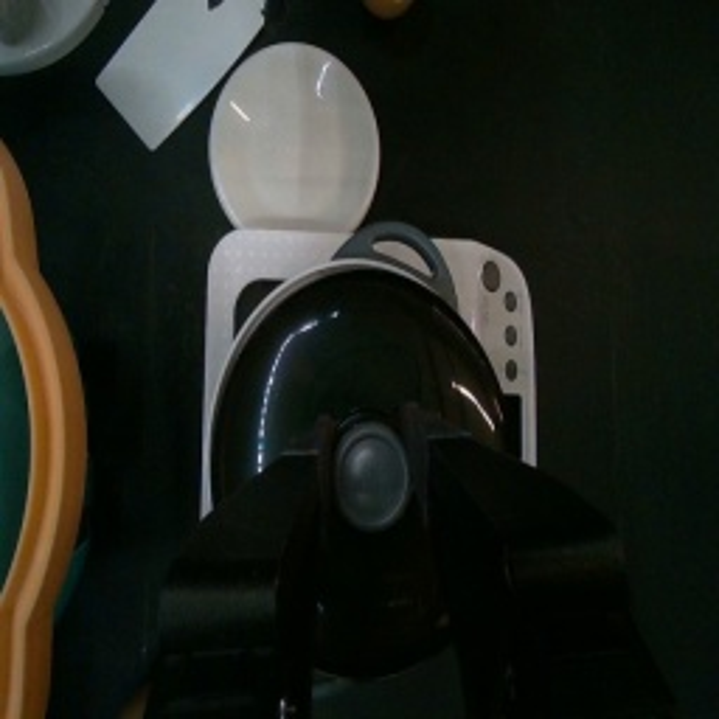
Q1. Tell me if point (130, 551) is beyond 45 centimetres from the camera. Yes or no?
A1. No

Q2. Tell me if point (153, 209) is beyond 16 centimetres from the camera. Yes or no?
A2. Yes

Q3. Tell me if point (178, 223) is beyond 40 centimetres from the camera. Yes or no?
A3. No

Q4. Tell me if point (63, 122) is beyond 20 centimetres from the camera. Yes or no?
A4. Yes

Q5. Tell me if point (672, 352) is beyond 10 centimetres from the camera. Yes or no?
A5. Yes

